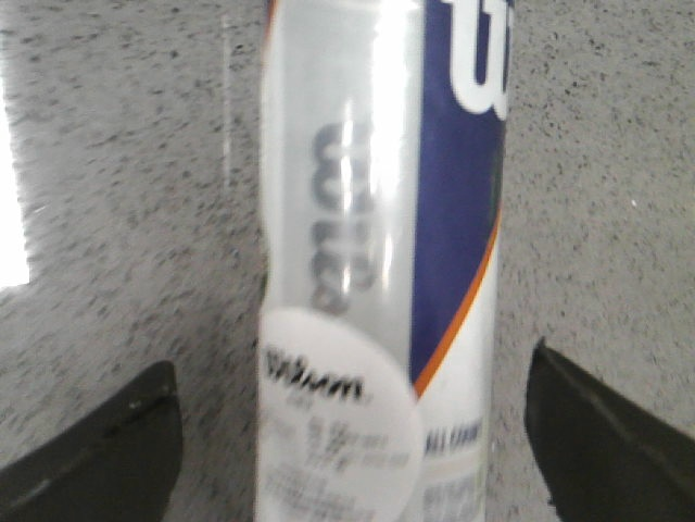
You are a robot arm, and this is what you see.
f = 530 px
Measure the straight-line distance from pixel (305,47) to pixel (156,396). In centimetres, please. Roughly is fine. They're about 9 centimetres apart.
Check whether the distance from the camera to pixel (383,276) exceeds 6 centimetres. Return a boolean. True
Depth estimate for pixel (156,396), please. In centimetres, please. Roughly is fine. 10 centimetres from the camera.
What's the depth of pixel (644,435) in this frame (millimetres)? It's roughly 79 millimetres from the lens.
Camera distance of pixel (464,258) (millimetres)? The depth is 140 millimetres.
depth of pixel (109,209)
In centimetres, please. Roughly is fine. 17 centimetres.
